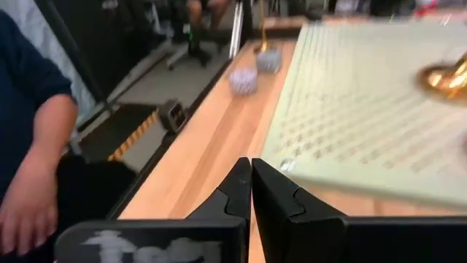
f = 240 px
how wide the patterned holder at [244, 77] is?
Around 0.058 m.
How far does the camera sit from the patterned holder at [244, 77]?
Around 0.489 m.
